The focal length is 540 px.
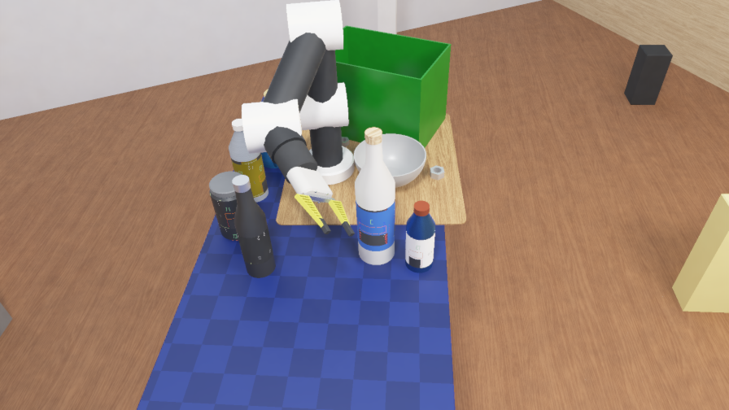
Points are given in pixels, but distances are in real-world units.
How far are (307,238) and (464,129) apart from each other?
1.910m

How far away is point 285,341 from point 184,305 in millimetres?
224

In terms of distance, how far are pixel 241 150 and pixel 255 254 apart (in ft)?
0.840

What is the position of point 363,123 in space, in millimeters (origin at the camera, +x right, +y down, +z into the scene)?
(-3, -210, 1398)

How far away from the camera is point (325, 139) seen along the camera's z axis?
49.46 inches

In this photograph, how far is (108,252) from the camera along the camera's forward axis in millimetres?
2310

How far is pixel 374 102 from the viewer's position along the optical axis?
133.9 cm

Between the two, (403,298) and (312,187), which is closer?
(312,187)

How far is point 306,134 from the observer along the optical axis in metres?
1.481

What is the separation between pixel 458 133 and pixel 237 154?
6.181 ft

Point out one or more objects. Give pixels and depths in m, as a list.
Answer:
- nut (437, 172): 1.310 m
- bottle (375, 203): 1.009 m

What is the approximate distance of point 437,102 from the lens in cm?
140.3

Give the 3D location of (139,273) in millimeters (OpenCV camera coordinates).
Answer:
(-915, 280, 2214)

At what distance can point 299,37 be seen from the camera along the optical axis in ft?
3.533

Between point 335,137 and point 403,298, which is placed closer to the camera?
point 403,298

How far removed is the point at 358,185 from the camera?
1009 millimetres

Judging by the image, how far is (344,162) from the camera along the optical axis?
1.324 metres

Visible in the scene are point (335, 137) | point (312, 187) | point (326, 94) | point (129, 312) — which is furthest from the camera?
point (129, 312)
